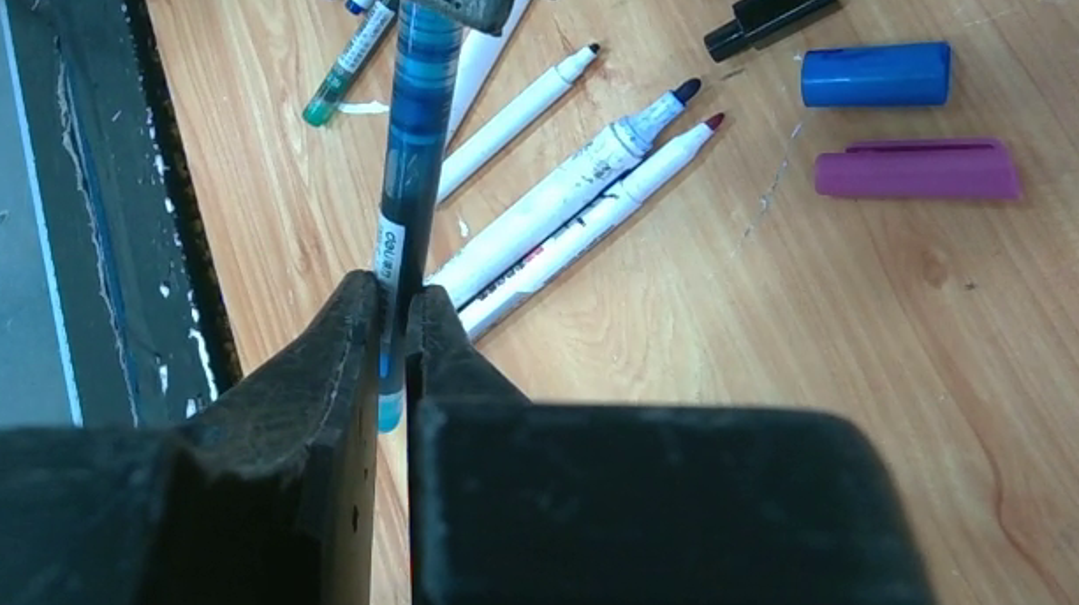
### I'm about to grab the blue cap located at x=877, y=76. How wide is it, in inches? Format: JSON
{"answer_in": 0.6}

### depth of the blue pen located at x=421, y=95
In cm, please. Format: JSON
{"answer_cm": 11.6}

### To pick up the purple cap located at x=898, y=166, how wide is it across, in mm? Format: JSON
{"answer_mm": 14}

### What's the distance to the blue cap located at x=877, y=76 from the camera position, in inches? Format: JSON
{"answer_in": 7.1}

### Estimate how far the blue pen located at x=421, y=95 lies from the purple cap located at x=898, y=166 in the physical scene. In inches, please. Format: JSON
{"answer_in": 5.2}

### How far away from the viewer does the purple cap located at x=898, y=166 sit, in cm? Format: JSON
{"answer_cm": 18.1}

